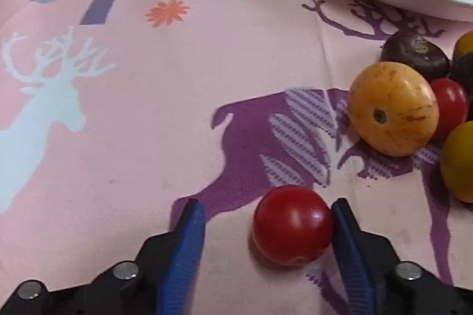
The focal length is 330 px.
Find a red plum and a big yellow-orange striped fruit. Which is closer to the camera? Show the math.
Red plum: pixel (293, 225), depth ≈ 10.8 cm
Big yellow-orange striped fruit: pixel (394, 109), depth ≈ 13.2 cm
Compare the depths: 10.8 < 13.2
Answer: red plum
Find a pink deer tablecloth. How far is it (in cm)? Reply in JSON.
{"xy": [54, 203], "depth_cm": 12.9}
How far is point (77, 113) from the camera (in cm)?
16.5
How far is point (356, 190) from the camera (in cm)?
14.2
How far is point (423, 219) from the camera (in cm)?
13.2
